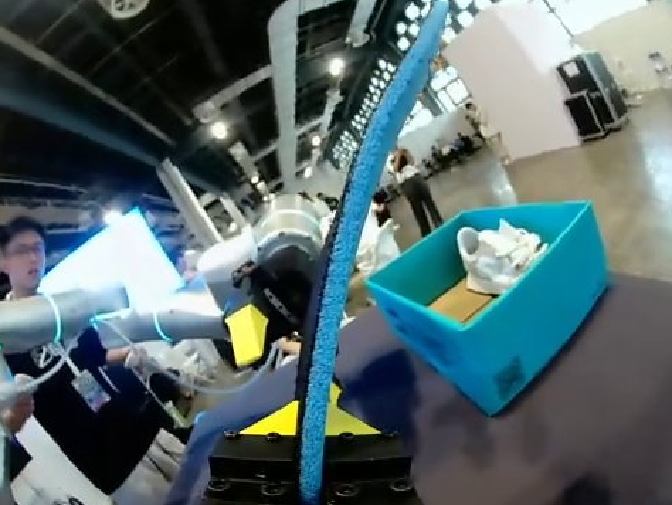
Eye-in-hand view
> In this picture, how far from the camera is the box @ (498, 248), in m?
It's roughly 0.46m from the lens.
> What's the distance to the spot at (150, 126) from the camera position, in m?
Its depth is about 4.93m.
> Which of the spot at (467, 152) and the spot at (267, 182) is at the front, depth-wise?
The spot at (467, 152) is in front.
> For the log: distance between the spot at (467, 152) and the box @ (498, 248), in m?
Looks like 6.74m.
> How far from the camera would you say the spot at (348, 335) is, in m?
Somewhere near 0.78m.
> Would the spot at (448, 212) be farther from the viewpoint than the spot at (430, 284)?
Yes
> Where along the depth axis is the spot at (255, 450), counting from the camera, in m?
I'd say 0.07m.
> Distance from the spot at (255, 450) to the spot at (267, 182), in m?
Around 7.72m.
